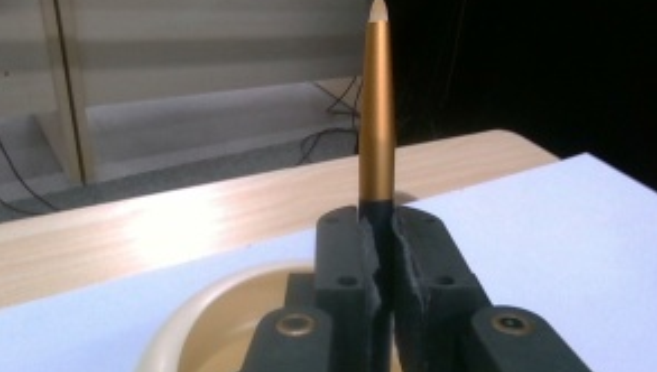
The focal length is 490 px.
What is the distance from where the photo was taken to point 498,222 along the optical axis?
1.246 feet

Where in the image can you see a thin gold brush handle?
(375, 106)

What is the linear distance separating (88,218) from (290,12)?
4.319 ft

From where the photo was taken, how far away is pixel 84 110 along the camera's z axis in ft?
4.207

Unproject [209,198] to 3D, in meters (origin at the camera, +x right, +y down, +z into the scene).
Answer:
(-0.092, 0.010, 0.377)

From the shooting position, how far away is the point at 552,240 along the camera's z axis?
37.0 cm

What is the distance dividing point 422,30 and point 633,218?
3.301 ft

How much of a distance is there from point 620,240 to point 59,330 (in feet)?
1.306

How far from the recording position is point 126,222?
335 mm

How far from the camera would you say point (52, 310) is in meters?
0.240

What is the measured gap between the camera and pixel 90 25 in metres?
1.193

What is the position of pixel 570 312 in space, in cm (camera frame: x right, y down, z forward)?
(15.5, 8.1, 30.5)

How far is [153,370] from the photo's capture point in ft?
0.378

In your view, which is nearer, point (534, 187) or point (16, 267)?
point (16, 267)

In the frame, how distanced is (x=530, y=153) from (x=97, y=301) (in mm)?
465

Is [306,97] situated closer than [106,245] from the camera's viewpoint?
No

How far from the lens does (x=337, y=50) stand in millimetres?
1734
